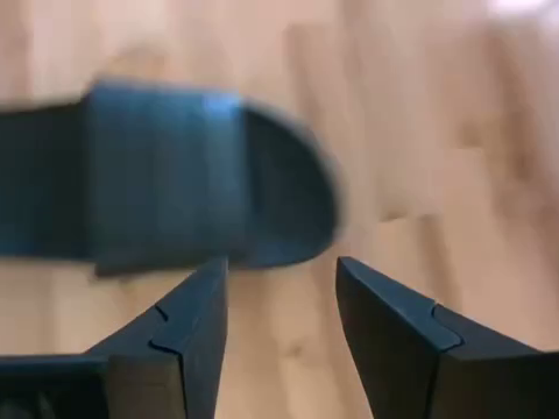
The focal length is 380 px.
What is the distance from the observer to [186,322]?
6.6 centimetres

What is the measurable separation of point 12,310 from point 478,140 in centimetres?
33.9

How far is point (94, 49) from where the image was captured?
25.0 cm

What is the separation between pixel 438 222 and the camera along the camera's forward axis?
278 mm

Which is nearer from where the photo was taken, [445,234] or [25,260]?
[25,260]

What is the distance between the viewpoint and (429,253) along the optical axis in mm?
274

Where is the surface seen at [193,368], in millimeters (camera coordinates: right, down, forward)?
(-14, 27, 63)

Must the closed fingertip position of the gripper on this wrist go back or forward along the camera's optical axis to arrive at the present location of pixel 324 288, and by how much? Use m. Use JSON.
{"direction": "forward", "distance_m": 0.148}

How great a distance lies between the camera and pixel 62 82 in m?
0.24

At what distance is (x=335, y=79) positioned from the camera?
0.28 meters

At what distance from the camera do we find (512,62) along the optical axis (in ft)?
1.01

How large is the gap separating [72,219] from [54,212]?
1.2 centimetres

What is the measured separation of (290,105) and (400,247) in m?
0.13

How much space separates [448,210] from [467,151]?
0.05m

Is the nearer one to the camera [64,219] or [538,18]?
[64,219]

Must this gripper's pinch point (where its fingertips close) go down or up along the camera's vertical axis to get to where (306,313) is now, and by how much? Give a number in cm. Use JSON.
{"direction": "down", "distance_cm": 5.0}

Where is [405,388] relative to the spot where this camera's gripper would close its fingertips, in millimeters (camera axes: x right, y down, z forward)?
(19, 15, -38)

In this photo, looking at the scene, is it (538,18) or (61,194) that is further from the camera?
(538,18)

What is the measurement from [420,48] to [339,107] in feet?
0.27

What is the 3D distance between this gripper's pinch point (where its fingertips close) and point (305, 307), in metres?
0.15

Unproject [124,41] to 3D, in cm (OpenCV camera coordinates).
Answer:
(-10.7, -11.5, 25.5)

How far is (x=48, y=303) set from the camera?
22.5 centimetres

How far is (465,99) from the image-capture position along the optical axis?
11.65 inches

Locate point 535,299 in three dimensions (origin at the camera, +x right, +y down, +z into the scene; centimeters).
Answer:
(18.5, 6.5, 28.4)

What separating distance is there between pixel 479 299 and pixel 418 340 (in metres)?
0.24
